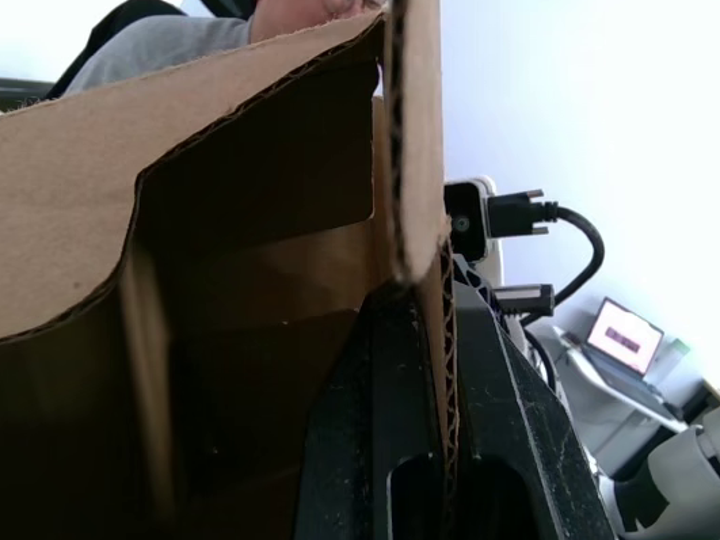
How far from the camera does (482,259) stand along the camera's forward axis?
10.30 inches

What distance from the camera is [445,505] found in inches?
2.47

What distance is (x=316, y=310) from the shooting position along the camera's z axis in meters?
0.150

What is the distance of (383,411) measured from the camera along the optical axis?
6.2cm

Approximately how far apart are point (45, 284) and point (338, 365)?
0.038 metres

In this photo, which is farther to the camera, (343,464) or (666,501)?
(666,501)

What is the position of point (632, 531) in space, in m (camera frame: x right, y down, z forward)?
(0.177, 0.169, 0.347)

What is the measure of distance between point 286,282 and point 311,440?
88 millimetres

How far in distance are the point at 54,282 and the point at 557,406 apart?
64mm

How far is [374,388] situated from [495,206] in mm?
209

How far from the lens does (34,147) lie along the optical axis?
0.086 meters

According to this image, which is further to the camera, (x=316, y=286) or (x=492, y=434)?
(x=316, y=286)

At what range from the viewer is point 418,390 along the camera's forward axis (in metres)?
0.065

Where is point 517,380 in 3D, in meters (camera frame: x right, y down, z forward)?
(0.020, 0.014, 0.068)

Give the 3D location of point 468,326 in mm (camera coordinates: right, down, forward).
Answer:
(15, 8, 74)

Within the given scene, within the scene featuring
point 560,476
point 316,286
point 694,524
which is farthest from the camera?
point 694,524

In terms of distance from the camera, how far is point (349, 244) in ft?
0.476

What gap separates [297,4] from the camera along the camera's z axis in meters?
0.732

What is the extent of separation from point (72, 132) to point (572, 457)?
8.6 cm

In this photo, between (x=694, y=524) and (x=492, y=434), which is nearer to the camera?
(x=492, y=434)

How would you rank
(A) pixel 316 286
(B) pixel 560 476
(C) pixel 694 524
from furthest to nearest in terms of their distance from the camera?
(C) pixel 694 524 → (A) pixel 316 286 → (B) pixel 560 476

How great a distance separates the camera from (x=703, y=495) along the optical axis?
0.317 meters
